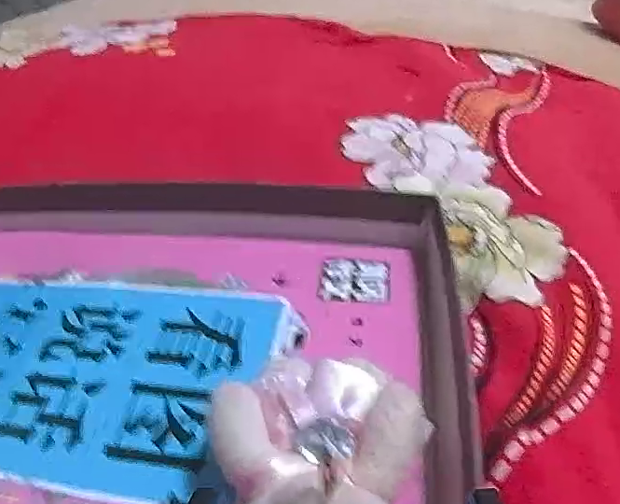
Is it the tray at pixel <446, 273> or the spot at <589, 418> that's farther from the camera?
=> tray at pixel <446, 273>
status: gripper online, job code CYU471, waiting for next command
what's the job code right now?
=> CYU471
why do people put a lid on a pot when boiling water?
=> the lid traps heat so the water boils faster.
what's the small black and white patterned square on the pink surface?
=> a qr code
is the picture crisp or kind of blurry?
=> kind of blurry
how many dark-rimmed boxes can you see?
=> one
